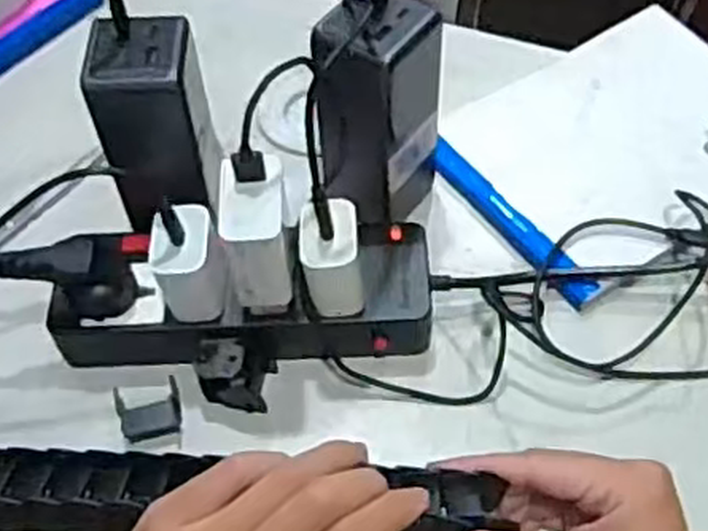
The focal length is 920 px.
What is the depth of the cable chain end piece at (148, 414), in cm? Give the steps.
Endpoints: (119, 421), (182, 403)
Real span ≈ 3.3 cm
Span in the image = sqrt((182 - 119)^2 + (421 - 403)^2) = 66 px
Distance = focal length * real span / span in the image = 920 * 3.3 / 66 = 46.0 cm
